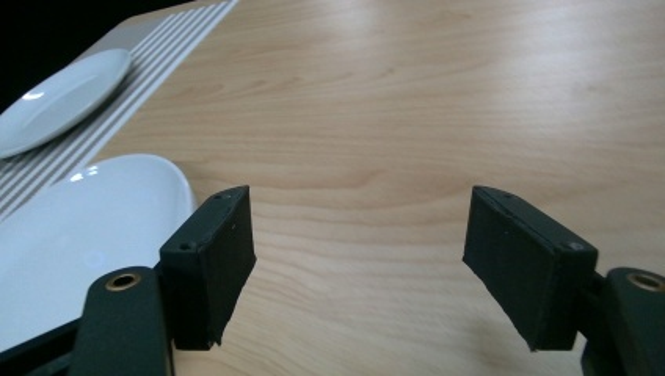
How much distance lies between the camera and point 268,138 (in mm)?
248

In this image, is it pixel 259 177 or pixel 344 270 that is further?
pixel 259 177

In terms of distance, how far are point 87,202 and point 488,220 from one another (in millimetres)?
270

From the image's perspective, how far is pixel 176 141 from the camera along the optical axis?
0.289 meters

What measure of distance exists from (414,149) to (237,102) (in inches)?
6.80

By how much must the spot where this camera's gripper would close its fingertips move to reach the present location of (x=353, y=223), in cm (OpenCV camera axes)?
(0.2, 1.2, 6.4)

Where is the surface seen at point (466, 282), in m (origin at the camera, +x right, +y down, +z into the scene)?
(0.055, 0.039, 0.139)

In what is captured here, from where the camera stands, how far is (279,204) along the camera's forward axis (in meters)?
0.202

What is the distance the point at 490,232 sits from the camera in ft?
0.286

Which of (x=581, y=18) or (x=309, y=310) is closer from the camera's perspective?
(x=309, y=310)

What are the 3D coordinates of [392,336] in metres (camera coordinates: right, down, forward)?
(0.024, 0.060, 0.136)

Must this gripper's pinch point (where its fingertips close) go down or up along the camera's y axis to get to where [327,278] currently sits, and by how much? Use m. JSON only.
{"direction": "down", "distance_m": 0.037}

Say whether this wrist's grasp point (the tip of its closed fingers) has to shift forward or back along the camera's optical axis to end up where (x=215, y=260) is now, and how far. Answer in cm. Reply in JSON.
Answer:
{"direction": "back", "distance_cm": 3.9}

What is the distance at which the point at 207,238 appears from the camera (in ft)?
0.232

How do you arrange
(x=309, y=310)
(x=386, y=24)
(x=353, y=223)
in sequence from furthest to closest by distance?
(x=386, y=24)
(x=353, y=223)
(x=309, y=310)

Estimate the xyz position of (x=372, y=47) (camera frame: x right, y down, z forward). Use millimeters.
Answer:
(33, -114, 278)

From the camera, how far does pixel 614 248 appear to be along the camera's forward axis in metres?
0.129

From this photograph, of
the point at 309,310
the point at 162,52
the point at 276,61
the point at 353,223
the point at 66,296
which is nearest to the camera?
the point at 309,310

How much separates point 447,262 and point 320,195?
0.080 metres

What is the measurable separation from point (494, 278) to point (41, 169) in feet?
1.389

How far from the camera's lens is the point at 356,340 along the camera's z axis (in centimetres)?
14.0

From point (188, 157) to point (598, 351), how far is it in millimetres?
266

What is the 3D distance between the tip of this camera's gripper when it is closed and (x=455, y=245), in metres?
0.063

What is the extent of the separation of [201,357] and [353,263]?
8.3cm

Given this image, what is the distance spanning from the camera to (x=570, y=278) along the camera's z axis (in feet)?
0.218

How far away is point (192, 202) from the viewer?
0.191 meters

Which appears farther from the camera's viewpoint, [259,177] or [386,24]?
[386,24]
